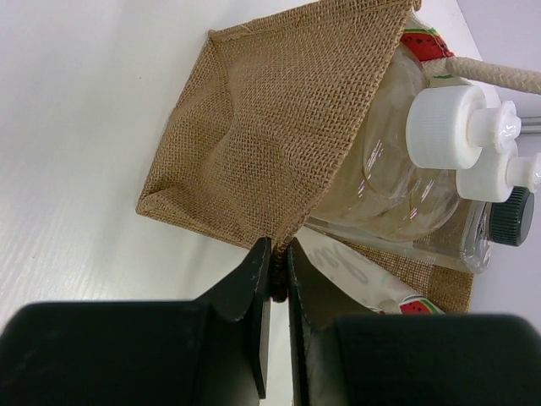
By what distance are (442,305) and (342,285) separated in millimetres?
87

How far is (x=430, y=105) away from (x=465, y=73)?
5.7cm

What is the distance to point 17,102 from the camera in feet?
0.56

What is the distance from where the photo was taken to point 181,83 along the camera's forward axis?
8.91 inches

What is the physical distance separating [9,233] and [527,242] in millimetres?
793

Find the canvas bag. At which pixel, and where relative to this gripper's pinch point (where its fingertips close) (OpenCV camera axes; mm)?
[254, 127], offset (-10, -55, 4)

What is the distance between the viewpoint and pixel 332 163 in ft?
0.40

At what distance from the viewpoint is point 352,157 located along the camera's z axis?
132 mm

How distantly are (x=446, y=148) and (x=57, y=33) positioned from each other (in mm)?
203

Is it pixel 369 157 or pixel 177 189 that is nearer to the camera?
pixel 369 157

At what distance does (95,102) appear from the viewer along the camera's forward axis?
194 mm

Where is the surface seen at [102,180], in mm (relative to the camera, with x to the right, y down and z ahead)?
(-106, -14, 202)

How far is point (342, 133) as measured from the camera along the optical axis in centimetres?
12.2

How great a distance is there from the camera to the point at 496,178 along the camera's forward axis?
0.478 ft

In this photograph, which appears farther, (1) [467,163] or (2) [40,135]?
(2) [40,135]

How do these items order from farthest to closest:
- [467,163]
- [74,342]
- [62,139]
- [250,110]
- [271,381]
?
[271,381] > [62,139] > [250,110] > [467,163] > [74,342]

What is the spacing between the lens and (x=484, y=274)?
67.2 cm

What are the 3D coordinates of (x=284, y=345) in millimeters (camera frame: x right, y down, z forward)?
(10, 143, 331)
